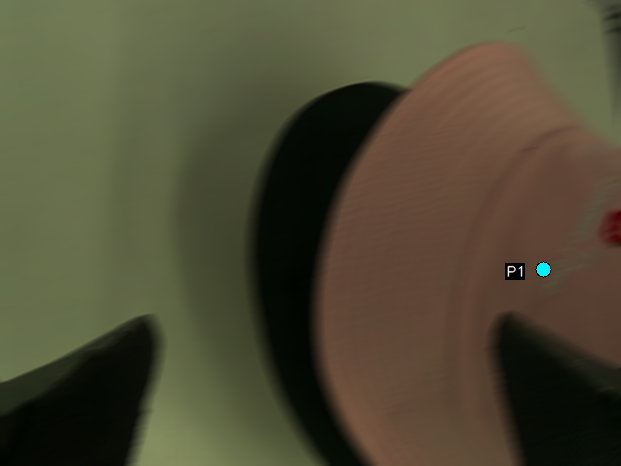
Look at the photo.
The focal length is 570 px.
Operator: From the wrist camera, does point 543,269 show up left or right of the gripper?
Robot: right
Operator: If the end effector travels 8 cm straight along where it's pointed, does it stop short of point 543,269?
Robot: No
